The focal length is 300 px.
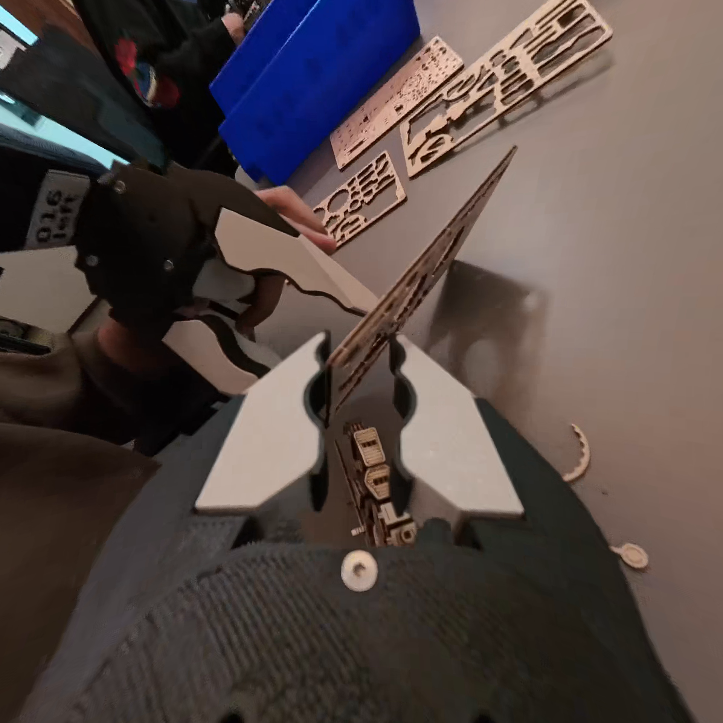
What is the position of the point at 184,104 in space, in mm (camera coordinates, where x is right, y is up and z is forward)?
(-467, 678, 802)

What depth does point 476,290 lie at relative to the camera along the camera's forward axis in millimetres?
225

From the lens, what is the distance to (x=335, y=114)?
41.8cm

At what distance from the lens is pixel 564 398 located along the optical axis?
17.2 centimetres

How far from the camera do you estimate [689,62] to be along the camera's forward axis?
0.194 m

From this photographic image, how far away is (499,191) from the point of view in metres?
0.243

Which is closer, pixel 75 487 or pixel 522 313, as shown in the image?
pixel 522 313

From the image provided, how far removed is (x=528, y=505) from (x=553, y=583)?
0.014m

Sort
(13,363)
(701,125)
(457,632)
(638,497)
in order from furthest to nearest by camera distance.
(13,363)
(701,125)
(638,497)
(457,632)

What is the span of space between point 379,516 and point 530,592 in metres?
0.124

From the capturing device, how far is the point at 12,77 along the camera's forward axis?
0.793 metres

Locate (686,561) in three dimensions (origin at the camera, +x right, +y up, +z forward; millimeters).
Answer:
(137, -85, 128)

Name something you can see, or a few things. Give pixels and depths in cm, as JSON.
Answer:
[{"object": "disc", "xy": [633, 555], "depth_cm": 13.5}, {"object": "blue bin", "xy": [313, 86], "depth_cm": 38.2}, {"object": "sheet", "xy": [434, 250], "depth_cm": 14.1}]

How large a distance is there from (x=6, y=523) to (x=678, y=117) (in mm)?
515

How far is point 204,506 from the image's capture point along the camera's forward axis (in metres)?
0.063

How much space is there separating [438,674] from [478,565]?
0.016 metres

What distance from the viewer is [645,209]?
181 millimetres

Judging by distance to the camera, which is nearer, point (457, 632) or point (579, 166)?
point (457, 632)
